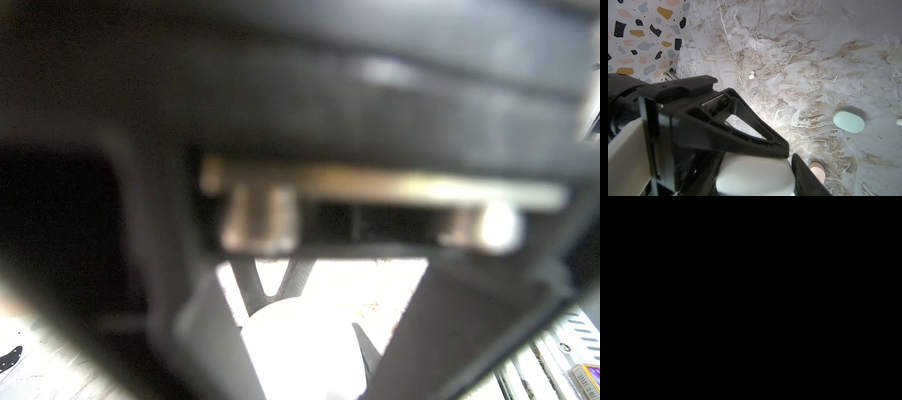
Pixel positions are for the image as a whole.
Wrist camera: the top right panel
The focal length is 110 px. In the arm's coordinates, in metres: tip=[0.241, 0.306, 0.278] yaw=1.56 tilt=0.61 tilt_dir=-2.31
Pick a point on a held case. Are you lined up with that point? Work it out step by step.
Held case: at (755, 175)
Where the gripper would land if it went straight down: (756, 159)
Gap right in the picture ≈ 0.009 m
Gap up in the picture ≈ 0.004 m
Picture right, in the arm's axes = (cos(yaw), sin(yaw)) = (cos(1.56), sin(1.56)) = (0.011, 1.000)
Picture up, in the arm's axes = (-sin(yaw), cos(yaw)) = (-1.000, 0.011)
Move = gap right × picture right + gap up × picture up = 0.009 × (0.011, 1.000) + 0.004 × (-1.000, 0.011) = (-0.004, 0.009) m
Target = tip + move = (0.241, 0.306) + (-0.004, 0.009) = (0.237, 0.315) m
Length of the move = √((-0.004)² + 0.009²) = 0.010 m
Lined up (within 0.02 m)? 0.010 < 0.02, so yes
